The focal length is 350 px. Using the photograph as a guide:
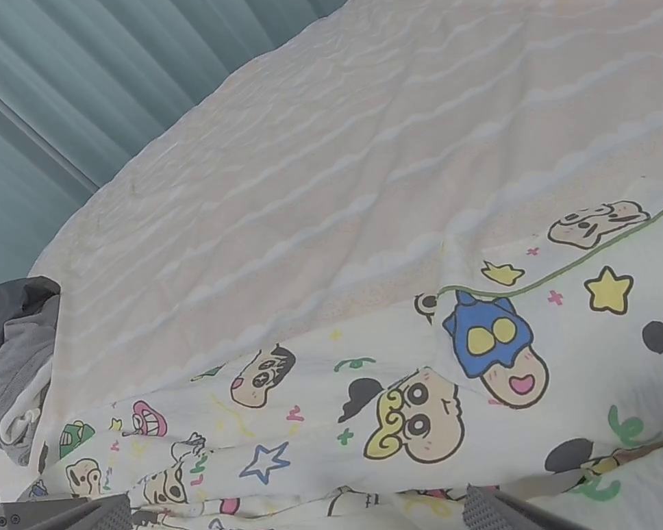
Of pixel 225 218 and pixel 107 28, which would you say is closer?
pixel 225 218

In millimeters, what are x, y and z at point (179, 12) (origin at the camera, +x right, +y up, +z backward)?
(-528, 959, -1121)

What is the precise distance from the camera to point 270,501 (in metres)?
0.141

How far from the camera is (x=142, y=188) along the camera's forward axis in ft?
2.496

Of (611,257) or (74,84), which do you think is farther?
(74,84)

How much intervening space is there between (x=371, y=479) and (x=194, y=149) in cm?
73.2

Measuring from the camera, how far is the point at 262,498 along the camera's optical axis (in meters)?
0.143

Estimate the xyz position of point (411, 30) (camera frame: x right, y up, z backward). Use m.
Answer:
(0.132, 0.371, -0.518)

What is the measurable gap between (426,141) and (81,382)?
0.450m

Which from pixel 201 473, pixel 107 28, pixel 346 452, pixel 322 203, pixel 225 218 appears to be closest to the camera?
pixel 346 452

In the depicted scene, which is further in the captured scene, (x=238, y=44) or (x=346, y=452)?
(x=238, y=44)

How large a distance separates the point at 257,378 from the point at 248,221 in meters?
0.203

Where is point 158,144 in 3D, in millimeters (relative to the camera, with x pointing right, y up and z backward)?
(-532, 396, -1029)

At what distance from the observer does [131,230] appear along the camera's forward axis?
59.1 cm

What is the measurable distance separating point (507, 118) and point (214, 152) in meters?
0.486

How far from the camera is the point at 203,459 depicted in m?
0.175

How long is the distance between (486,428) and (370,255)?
0.148 meters

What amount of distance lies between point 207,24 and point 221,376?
1.431 metres

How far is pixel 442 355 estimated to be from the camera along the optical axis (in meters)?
0.144

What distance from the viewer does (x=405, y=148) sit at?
1.015 feet

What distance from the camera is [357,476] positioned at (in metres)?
0.130

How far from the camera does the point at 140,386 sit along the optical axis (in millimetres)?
280

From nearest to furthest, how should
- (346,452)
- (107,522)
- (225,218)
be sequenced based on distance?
(107,522) → (346,452) → (225,218)
